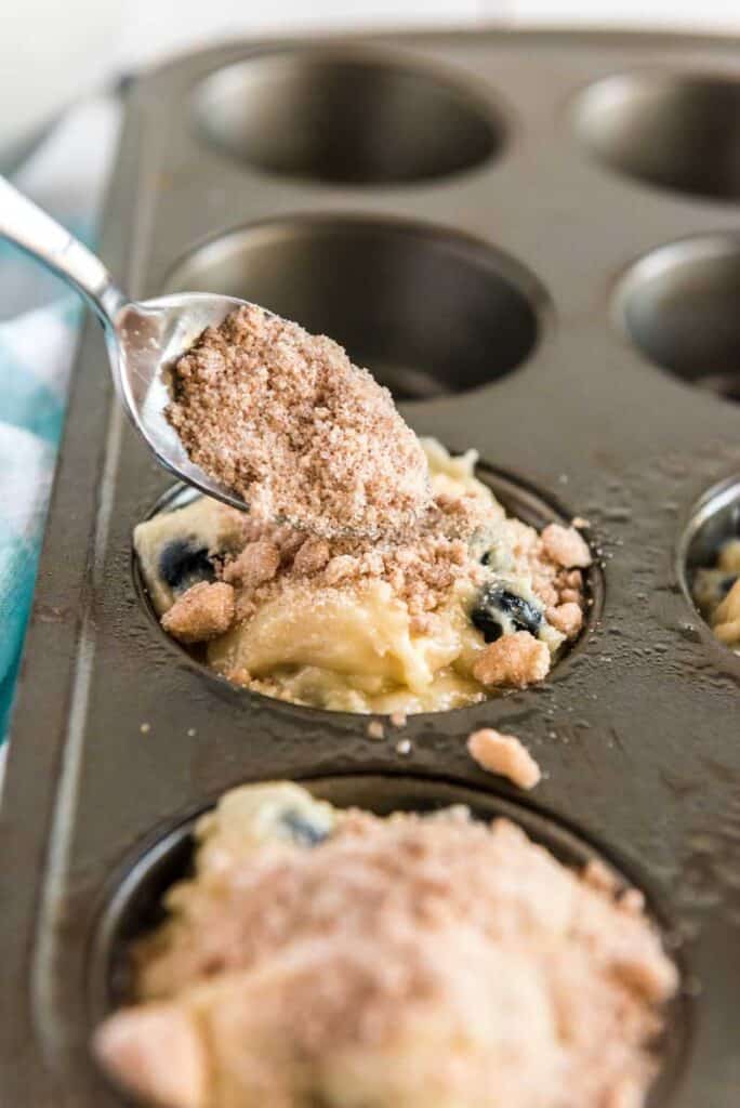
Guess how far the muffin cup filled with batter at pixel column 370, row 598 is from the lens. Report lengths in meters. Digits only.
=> 0.311
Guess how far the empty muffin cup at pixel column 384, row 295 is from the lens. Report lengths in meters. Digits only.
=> 0.430
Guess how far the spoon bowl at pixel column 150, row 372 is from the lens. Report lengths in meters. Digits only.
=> 0.324
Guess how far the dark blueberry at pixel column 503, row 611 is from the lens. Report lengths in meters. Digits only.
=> 0.318
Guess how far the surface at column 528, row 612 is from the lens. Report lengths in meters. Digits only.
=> 0.319
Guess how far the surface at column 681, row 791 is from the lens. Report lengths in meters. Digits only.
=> 0.293
